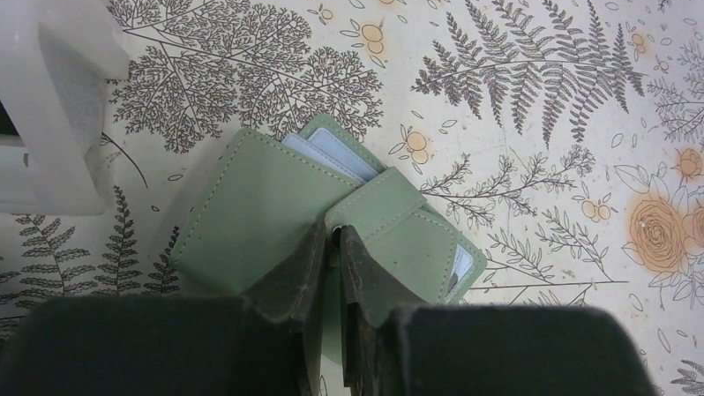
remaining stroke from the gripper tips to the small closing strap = 1.2 cm
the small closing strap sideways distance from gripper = Right: 1.7 cm
